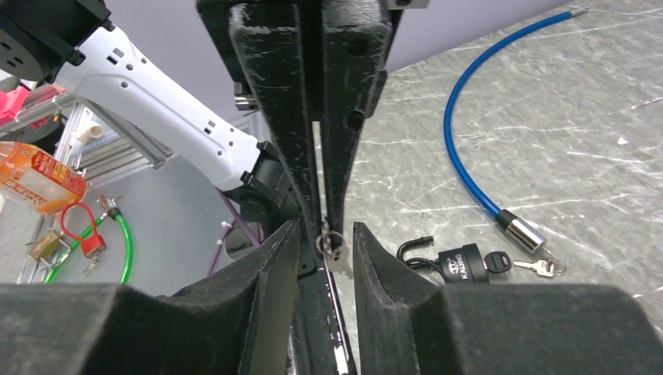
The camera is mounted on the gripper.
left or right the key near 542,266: right
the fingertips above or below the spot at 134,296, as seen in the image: above
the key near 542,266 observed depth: 15.6 in
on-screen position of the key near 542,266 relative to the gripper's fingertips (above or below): below
